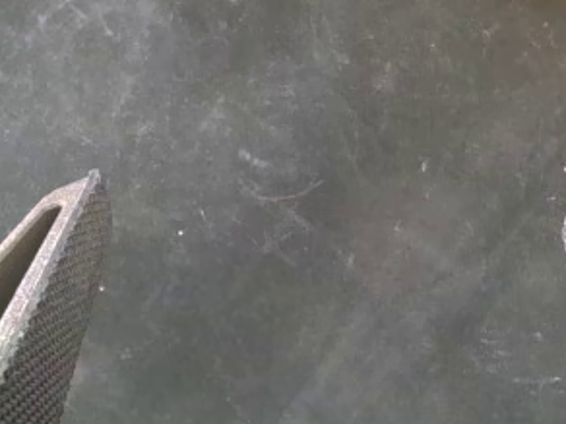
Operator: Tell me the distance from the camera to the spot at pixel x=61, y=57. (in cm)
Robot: Around 30.0 cm
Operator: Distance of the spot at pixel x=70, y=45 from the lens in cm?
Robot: Around 29.9 cm
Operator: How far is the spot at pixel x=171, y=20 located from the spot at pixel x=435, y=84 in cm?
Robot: Around 12.2 cm
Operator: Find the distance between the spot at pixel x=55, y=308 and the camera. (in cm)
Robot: Around 10.3 cm
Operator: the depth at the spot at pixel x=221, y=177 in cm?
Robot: Around 28.0 cm
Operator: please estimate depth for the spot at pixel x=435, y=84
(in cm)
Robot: Around 26.1 cm
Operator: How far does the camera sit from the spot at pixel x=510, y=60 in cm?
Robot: Around 25.5 cm
